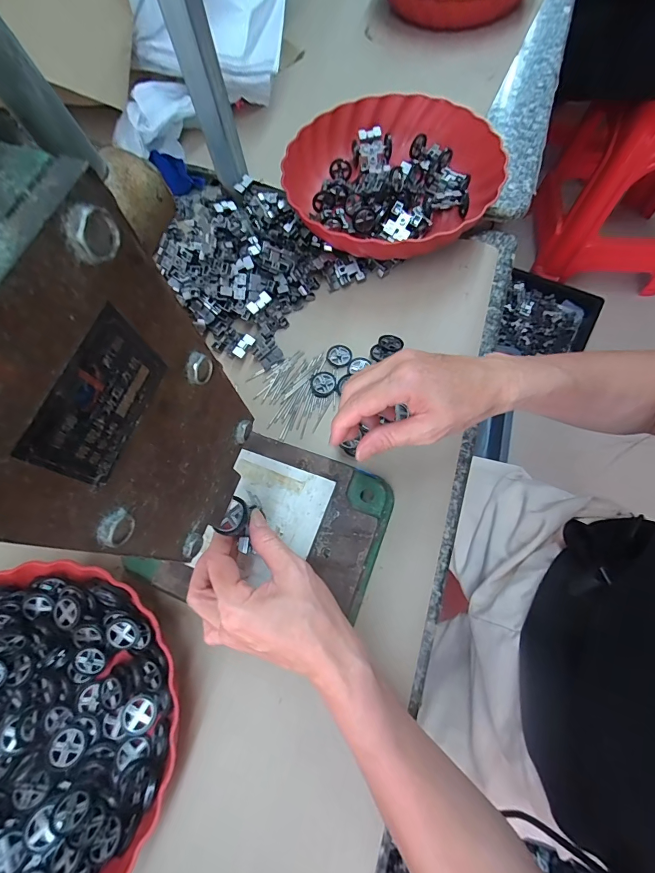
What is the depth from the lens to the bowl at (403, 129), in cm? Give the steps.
Edges: (280, 176), (506, 176)
Actual span across the line of sight ≈ 26.8 cm
Span in the image = 506 - 280 = 226 px
Focal length ≈ 390 px
Depth = focal length × actual span / span in the image = 390 × 26.8 / 226 = 46.2 cm
